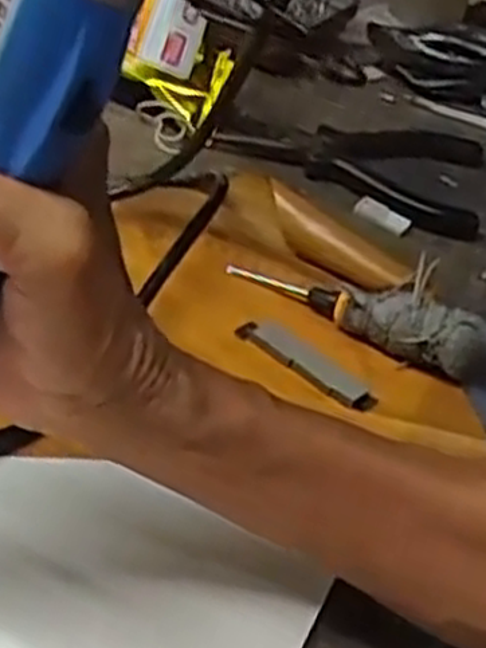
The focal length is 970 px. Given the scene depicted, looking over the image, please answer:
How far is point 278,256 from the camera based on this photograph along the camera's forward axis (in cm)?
47.4

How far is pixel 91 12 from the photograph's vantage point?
0.199 metres

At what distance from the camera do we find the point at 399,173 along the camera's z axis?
56.6 centimetres

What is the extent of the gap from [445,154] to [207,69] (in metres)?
0.149

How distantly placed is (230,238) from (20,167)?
26.7cm

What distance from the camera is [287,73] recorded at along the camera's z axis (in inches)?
25.52

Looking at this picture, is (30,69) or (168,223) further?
(168,223)

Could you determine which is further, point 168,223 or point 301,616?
point 168,223

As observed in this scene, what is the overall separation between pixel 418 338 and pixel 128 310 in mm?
194

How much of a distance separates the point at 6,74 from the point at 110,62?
2.3 cm

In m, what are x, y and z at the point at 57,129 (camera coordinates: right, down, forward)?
(-0.041, -0.043, 0.214)

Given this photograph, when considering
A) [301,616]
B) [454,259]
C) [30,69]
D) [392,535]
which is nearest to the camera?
[30,69]

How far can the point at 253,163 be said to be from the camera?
55.1 cm

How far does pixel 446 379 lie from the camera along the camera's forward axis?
0.422 metres

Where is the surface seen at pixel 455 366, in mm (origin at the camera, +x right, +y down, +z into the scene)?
(89, 18, 417)

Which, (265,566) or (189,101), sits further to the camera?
(189,101)

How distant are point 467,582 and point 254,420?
0.083m

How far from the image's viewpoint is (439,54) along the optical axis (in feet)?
2.107

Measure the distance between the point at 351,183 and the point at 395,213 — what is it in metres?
0.037

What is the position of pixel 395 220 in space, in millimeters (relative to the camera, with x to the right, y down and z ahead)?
(79, -54, 517)

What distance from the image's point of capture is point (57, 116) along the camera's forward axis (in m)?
0.212

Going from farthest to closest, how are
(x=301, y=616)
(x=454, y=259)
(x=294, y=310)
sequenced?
1. (x=454, y=259)
2. (x=294, y=310)
3. (x=301, y=616)

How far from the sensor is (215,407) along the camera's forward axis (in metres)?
0.262
